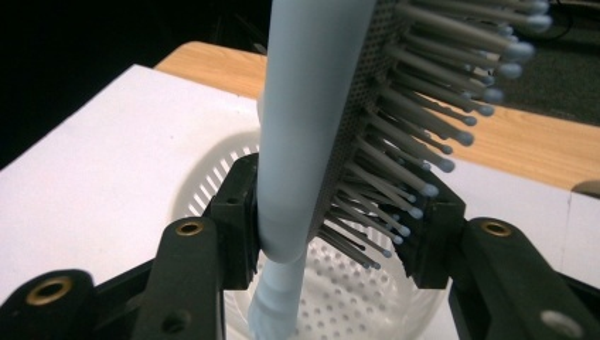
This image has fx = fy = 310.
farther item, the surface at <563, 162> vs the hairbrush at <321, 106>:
the surface at <563, 162>
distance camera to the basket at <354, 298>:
8.0 inches
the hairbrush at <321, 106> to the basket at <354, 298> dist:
7.0 inches
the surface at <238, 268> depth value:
3.2 inches
